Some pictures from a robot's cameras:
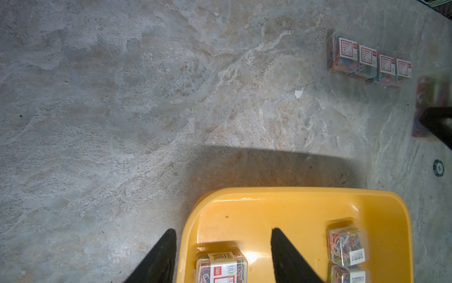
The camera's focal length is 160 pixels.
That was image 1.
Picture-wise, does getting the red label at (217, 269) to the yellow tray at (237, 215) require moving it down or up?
Up
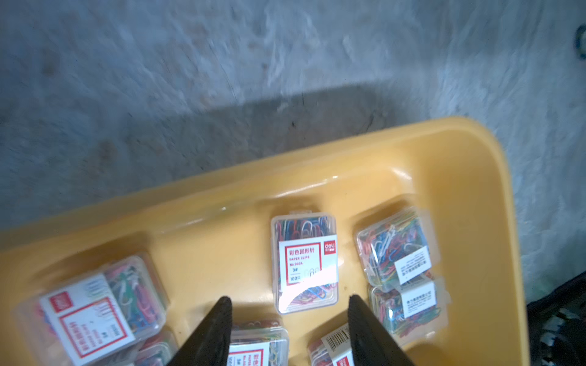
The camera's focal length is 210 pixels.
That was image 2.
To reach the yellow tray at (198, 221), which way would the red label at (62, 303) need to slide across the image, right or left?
Right
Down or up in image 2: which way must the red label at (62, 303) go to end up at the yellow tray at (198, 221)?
Up
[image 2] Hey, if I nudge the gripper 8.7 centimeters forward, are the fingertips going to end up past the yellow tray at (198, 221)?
Yes
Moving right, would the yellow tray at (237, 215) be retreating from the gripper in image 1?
Yes
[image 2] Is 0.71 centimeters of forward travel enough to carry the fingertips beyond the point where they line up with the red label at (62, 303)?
No
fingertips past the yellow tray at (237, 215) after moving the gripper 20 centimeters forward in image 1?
Yes
